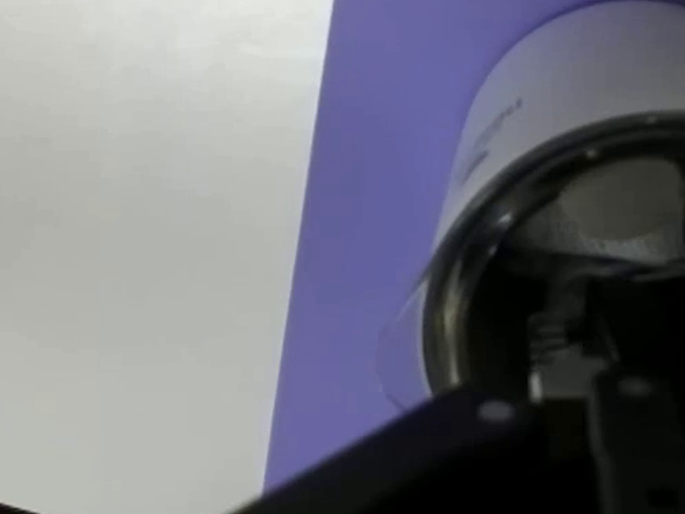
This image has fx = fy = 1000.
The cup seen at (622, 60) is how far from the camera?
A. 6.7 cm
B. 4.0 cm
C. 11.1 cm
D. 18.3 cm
D
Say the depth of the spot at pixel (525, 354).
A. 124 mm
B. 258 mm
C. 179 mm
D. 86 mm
C
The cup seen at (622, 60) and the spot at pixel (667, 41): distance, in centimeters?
1.7 cm
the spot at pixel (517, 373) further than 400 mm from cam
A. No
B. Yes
A
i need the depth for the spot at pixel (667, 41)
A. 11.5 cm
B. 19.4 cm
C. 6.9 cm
B
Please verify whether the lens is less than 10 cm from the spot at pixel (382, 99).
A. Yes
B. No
B
